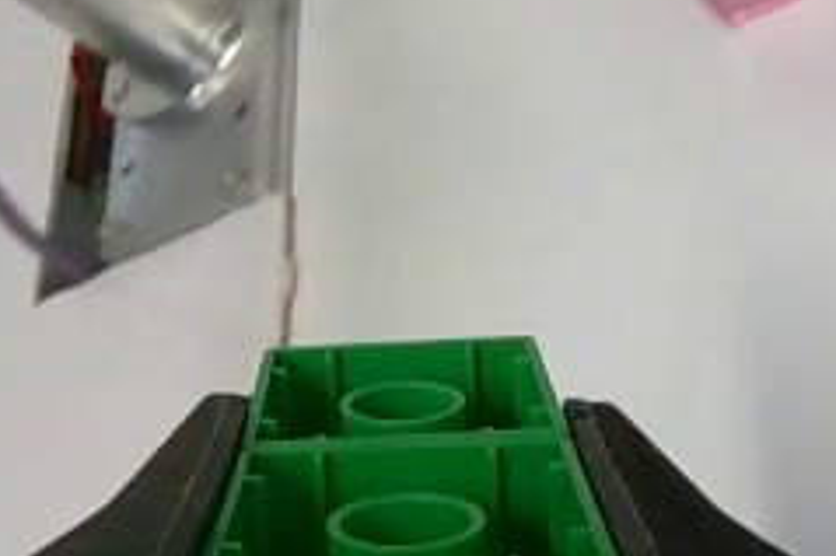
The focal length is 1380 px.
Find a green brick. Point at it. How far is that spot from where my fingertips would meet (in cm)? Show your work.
Where the fingertips would meet: at (408, 441), depth: about 14.9 cm
Green brick: at (421, 382), depth: about 14.8 cm
Forward = object depth - fingertip depth = 14.8 - 14.9 = -0.1 cm
Right of the fingertips: about 0.1 cm
Down from the fingertips: about -0.6 cm
Straight-line distance = sqrt(forward^2 + right^2 + down^2) = sqrt((-0.1)^2 + 0.1^2 + (-0.6)^2) = 0.6 cm
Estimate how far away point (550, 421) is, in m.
0.132
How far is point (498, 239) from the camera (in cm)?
40.5
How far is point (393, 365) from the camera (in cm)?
15.5
